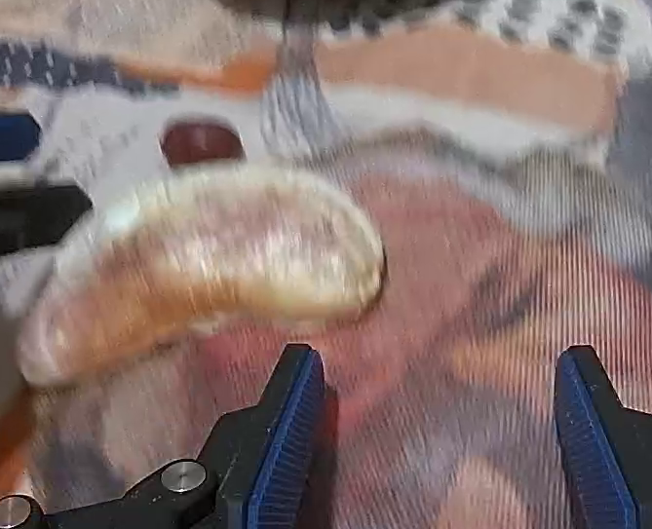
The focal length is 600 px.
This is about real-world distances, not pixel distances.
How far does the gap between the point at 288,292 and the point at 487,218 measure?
5.7 cm

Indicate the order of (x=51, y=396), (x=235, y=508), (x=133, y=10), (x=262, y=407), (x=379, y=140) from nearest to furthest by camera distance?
(x=235, y=508), (x=262, y=407), (x=51, y=396), (x=379, y=140), (x=133, y=10)

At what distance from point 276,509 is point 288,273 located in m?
0.073

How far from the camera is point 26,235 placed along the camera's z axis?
0.489 ft

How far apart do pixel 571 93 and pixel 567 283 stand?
2.92 inches

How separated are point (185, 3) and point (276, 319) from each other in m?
0.184

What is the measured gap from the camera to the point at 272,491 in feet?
0.281

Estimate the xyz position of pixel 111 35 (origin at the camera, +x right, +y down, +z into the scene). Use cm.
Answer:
(-10.3, -10.2, 25.3)

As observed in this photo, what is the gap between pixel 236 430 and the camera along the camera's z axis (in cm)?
9.7

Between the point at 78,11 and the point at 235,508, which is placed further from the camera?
the point at 78,11

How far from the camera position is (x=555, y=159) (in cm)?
16.6

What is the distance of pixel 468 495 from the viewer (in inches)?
4.57

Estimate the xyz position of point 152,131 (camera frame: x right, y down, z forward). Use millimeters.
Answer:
(-64, -47, 209)

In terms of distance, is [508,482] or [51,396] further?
[51,396]

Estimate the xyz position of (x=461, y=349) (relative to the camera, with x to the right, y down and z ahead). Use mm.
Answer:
(31, 20, 137)

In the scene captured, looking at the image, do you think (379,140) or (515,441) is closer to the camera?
(515,441)

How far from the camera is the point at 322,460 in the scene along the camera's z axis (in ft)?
0.419

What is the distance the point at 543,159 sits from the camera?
0.167 meters

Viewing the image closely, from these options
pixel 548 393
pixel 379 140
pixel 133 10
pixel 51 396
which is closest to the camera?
pixel 548 393

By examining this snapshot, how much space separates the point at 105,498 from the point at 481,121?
0.496ft

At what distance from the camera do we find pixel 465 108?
7.24 inches

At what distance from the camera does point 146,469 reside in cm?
13.2
